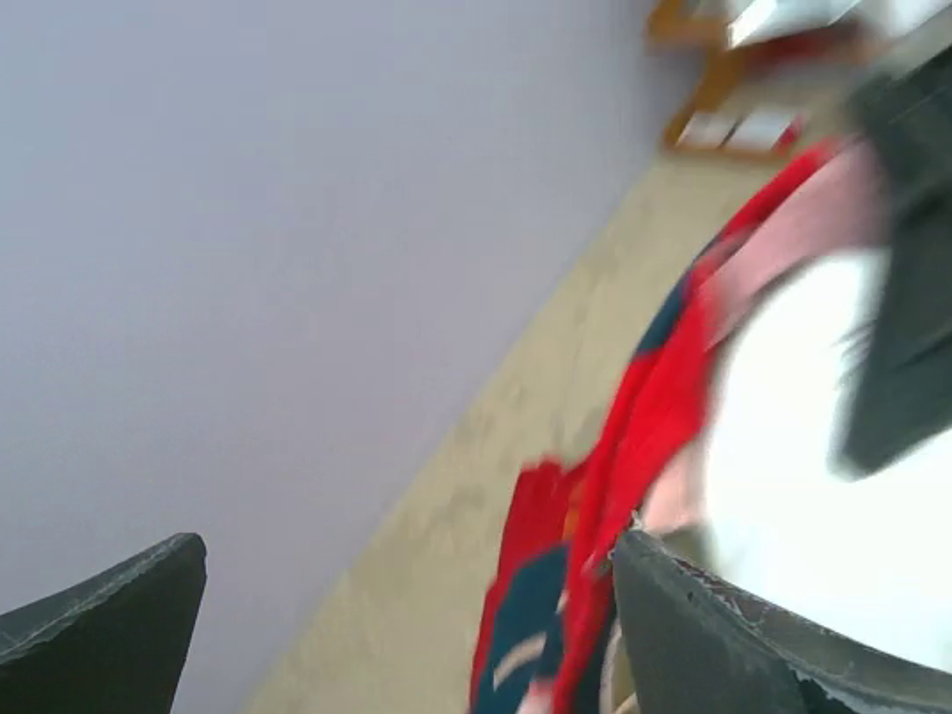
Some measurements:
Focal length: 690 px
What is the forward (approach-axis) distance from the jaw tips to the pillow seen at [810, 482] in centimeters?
approximately 6.1 centimetres

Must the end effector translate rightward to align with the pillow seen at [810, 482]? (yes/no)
yes

